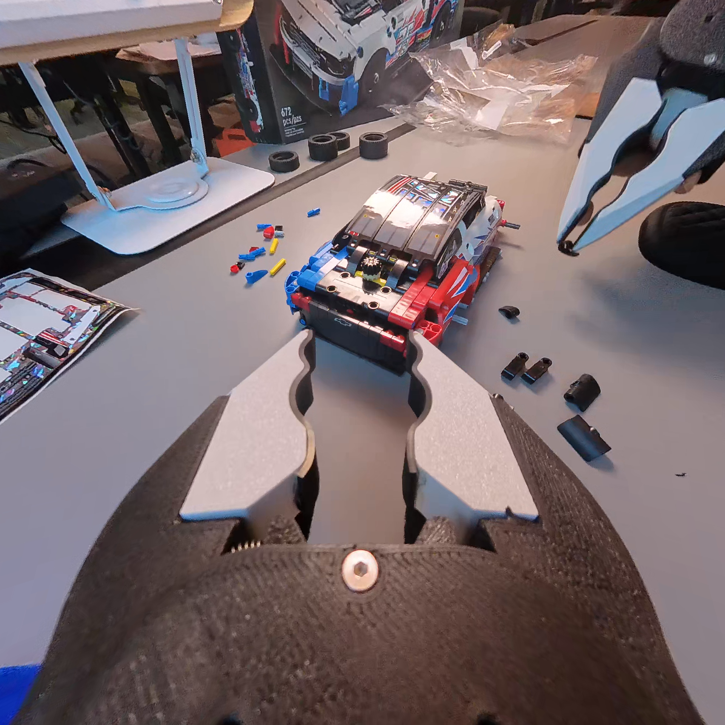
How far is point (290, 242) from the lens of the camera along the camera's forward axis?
32.4cm

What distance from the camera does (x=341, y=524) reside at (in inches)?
6.28

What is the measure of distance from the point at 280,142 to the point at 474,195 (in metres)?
0.42

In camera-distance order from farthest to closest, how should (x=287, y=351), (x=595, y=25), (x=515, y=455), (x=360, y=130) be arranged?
1. (x=595, y=25)
2. (x=360, y=130)
3. (x=287, y=351)
4. (x=515, y=455)

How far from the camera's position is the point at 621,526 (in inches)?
6.10

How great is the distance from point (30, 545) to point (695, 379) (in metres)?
0.41

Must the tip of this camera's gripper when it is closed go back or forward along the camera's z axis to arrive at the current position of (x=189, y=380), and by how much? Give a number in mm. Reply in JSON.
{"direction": "forward", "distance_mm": 65}

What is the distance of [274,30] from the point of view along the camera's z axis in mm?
408

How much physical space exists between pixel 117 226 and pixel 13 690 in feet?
1.31

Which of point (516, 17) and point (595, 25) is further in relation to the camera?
point (516, 17)

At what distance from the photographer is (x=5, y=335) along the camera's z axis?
240 millimetres

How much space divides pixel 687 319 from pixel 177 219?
0.50m

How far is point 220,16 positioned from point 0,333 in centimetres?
36.2

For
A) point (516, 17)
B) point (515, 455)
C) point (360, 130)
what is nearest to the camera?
point (515, 455)

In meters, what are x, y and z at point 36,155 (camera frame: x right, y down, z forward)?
(-2.579, -1.636, 2.403)

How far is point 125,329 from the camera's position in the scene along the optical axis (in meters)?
0.25

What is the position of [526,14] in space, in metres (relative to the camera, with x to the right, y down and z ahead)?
(1.426, -3.017, 2.638)

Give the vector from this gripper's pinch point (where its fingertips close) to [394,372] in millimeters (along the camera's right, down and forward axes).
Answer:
(22, 22, 63)

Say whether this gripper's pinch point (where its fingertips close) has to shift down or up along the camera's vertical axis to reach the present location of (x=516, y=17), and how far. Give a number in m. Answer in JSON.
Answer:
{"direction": "up", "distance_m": 3.004}

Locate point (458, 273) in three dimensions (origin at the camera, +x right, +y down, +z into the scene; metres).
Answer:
(0.066, -0.062, 0.210)

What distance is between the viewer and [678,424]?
18.8 centimetres

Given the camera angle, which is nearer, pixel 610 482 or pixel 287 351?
pixel 287 351

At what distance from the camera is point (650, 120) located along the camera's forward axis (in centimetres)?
19.5

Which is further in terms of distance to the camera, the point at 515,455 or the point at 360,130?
the point at 360,130

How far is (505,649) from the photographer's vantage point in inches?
1.66

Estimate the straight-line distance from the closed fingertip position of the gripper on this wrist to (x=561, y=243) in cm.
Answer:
19.1

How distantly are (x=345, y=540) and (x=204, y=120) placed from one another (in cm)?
227.8
